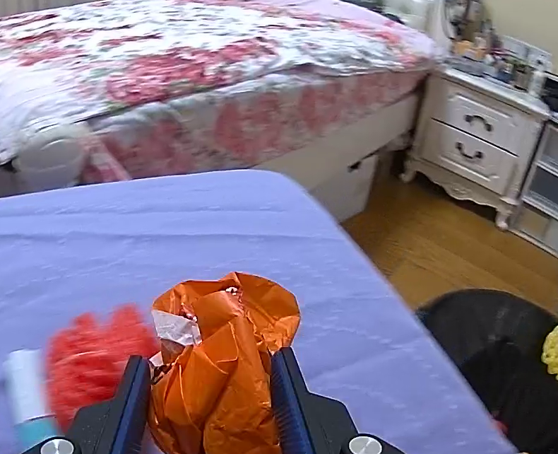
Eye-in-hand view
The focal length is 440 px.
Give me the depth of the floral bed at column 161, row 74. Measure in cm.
68.1
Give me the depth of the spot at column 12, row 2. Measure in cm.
212.9
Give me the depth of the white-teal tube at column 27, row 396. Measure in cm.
17.5
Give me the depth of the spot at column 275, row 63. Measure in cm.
89.6
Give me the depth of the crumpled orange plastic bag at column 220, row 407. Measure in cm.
9.7
